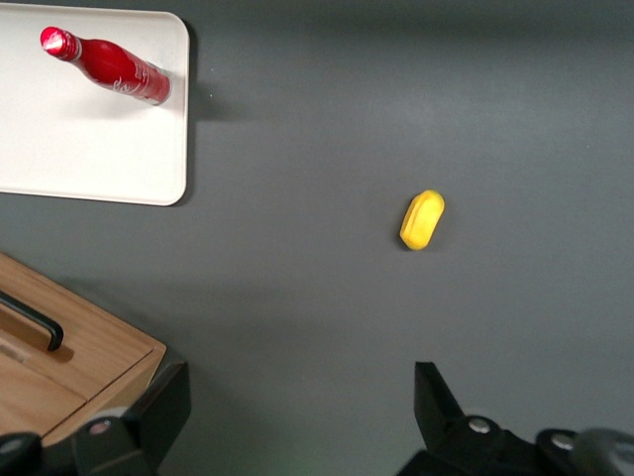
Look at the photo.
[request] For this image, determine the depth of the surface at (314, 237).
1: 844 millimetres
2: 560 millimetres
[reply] 2: 560 millimetres
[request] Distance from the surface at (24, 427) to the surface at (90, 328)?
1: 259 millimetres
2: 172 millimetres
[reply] 2: 172 millimetres
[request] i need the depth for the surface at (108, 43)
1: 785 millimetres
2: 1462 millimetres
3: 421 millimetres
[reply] 3: 421 millimetres
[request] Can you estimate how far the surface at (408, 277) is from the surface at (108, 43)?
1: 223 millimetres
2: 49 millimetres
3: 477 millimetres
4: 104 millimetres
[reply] 3: 477 millimetres
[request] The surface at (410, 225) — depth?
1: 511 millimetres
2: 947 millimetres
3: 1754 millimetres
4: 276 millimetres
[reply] 1: 511 millimetres
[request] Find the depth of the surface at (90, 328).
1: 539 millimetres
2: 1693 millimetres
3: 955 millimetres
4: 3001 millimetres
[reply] 1: 539 millimetres
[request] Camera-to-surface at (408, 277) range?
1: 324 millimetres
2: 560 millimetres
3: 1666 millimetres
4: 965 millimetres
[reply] 2: 560 millimetres
